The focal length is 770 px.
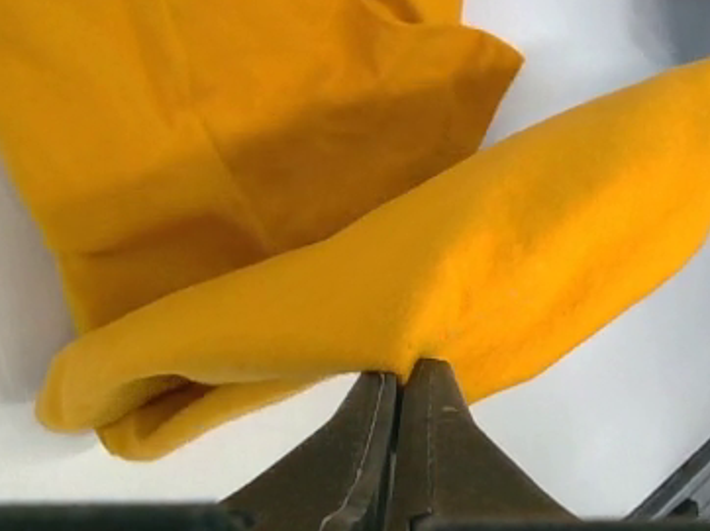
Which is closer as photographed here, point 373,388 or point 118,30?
point 373,388

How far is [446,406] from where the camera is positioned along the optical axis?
112mm

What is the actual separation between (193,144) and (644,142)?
0.511 feet

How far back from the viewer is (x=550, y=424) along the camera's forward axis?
0.490 m

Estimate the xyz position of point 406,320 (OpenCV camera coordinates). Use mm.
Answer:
(10, 10, 140)

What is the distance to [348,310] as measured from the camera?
15.5 centimetres

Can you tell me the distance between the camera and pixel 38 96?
25.3 cm

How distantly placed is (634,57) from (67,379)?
15.37 inches

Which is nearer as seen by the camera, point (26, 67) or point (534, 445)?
point (26, 67)

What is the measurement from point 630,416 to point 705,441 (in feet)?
0.513

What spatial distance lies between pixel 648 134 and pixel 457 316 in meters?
0.109

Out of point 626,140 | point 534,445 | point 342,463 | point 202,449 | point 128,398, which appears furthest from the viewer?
point 534,445

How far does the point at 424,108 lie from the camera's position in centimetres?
35.3

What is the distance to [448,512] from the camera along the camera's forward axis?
75 millimetres

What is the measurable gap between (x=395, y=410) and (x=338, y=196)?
222mm

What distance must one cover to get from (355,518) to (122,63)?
226mm

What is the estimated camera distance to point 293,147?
31.7 centimetres

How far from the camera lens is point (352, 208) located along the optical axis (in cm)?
33.1

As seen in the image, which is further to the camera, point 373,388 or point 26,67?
point 26,67

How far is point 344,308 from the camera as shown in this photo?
15.6 cm

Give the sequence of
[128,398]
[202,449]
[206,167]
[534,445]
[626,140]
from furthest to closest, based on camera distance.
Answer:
1. [534,445]
2. [202,449]
3. [206,167]
4. [128,398]
5. [626,140]

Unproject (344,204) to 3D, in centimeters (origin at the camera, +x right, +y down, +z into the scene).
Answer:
(-0.4, -2.6, 32.9)

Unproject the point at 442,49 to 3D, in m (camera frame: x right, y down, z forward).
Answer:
(0.040, -0.098, 0.351)
